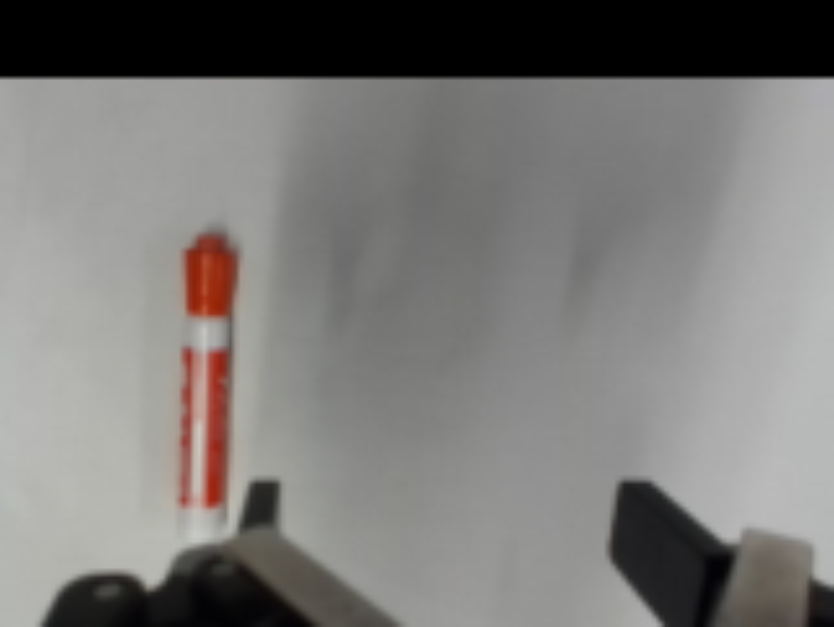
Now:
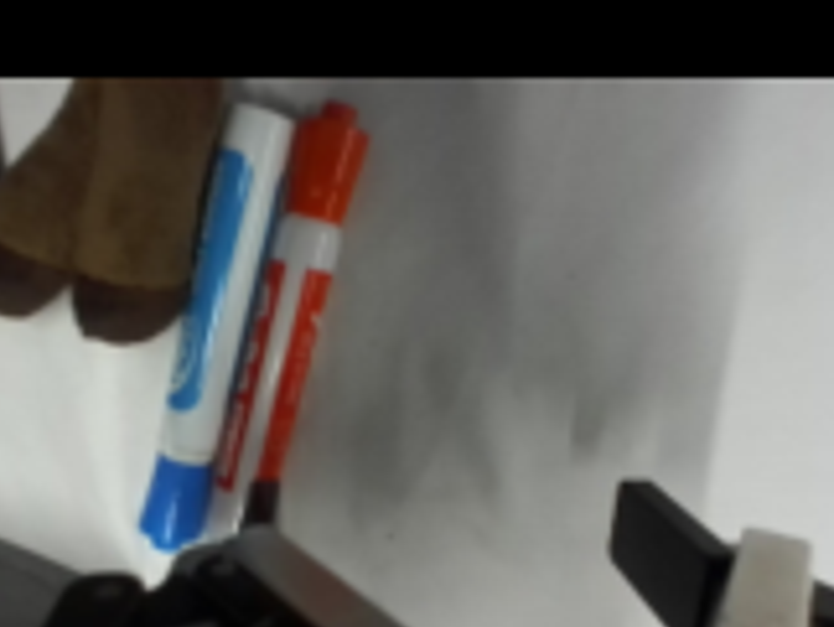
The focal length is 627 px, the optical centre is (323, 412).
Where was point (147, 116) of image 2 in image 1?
out of view
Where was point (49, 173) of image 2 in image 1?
out of view
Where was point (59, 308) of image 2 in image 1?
out of view
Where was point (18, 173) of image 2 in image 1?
out of view
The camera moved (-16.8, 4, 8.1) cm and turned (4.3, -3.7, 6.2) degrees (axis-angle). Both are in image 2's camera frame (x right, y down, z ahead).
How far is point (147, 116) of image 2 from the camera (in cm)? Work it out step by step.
Match in image 1: out of view, so can't triangulate
Estimated depth ≈ 12.7 cm
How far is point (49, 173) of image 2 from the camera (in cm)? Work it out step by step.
Match in image 1: out of view, so can't triangulate
Estimated depth ≈ 13.9 cm
